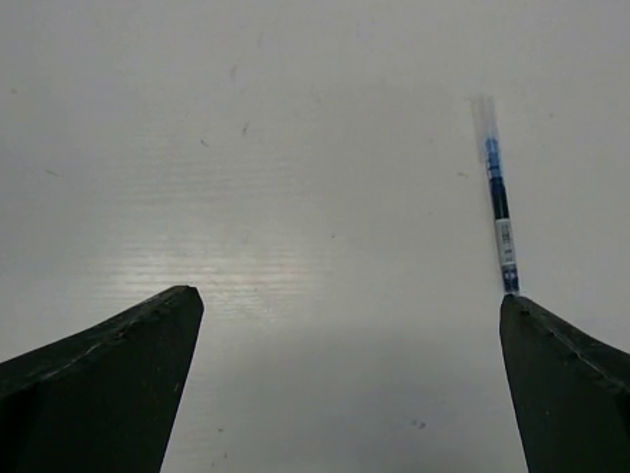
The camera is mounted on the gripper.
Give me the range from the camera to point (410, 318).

Point (410, 318) sits about 34.1cm away.

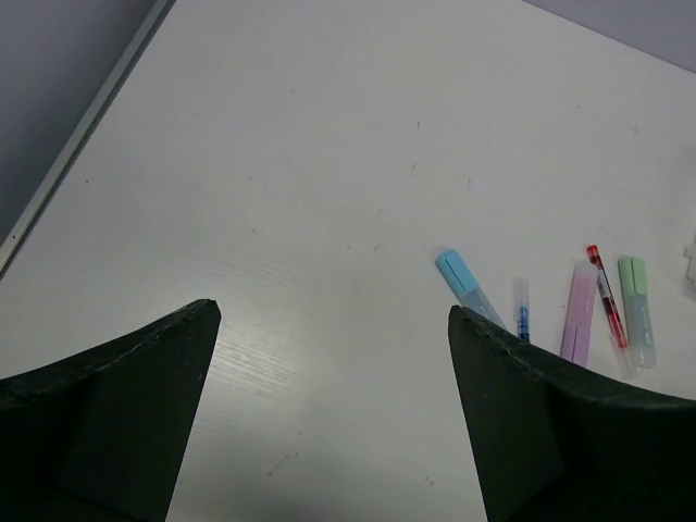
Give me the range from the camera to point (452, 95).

Point (452, 95) sits about 49.4cm away.

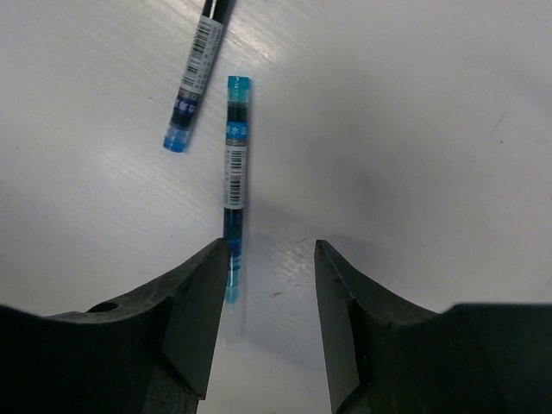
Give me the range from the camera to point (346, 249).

Point (346, 249) sits about 17.6cm away.

